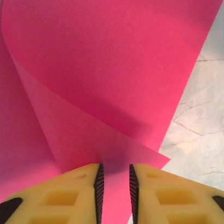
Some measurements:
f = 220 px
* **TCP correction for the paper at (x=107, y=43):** Left by 4 millimeters / up by 50 millimeters.
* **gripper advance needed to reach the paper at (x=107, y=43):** 27 millimeters.
